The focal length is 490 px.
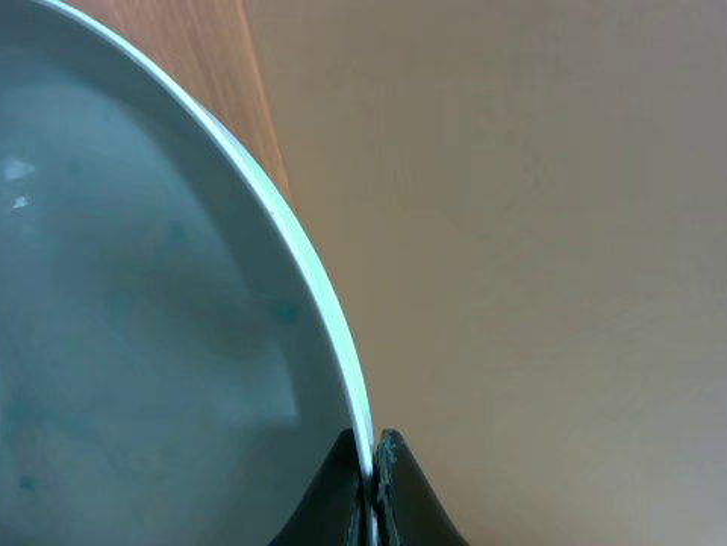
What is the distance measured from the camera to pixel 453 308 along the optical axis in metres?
0.591

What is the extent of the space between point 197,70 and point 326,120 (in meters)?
0.144

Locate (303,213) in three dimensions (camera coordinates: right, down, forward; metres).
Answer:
(-0.074, -0.075, 0.614)

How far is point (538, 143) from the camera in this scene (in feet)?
1.555

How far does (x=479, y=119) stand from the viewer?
48.6 cm

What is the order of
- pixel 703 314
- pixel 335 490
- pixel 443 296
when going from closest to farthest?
pixel 335 490, pixel 703 314, pixel 443 296

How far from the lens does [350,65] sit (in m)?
0.512

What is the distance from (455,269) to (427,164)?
0.409 ft

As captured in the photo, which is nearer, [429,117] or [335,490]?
[335,490]

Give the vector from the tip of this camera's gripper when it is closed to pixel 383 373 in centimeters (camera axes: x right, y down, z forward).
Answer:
(2.8, 10.4, 58.3)

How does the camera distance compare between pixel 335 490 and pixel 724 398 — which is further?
pixel 724 398

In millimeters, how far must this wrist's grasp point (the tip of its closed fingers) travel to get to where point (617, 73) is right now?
449

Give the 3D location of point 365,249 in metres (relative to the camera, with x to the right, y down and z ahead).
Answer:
(0.003, -0.029, 0.602)

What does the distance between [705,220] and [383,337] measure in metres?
0.378

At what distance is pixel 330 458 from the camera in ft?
0.258

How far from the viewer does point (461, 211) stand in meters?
0.535

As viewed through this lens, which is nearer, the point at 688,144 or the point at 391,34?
the point at 688,144

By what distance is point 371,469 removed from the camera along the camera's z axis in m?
0.078

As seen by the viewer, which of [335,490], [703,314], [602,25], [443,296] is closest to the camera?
[335,490]

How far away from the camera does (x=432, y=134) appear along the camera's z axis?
510 millimetres

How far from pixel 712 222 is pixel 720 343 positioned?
0.431 feet

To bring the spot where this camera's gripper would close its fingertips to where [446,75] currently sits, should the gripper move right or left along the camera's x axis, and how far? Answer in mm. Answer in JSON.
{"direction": "right", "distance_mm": 80}

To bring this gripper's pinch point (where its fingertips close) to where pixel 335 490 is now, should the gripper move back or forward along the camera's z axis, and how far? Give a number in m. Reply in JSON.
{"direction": "back", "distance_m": 0.027}

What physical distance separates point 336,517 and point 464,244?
506 millimetres

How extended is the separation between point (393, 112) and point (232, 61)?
0.176 m

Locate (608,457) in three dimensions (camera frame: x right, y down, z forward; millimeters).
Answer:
(302, 227, 598)

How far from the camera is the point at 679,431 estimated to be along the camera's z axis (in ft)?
1.792
